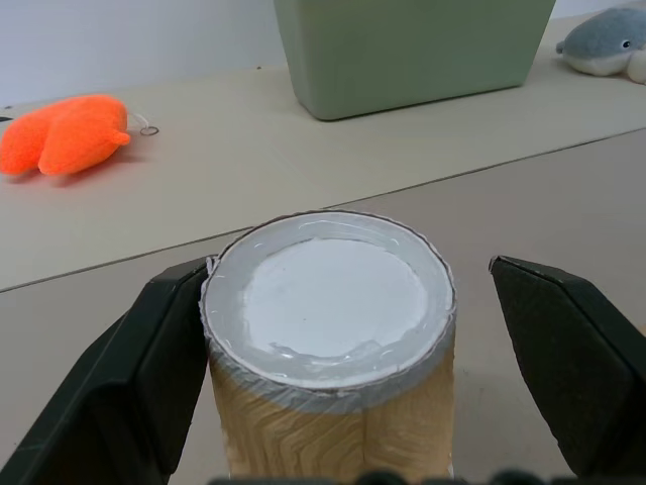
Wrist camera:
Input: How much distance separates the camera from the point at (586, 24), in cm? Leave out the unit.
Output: 42
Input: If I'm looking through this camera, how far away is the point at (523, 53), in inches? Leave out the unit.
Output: 15
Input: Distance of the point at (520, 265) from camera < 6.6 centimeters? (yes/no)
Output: no
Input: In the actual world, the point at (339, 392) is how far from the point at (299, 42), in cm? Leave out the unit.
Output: 33
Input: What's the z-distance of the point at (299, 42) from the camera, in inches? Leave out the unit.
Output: 13
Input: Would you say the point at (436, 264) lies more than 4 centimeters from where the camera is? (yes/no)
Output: yes
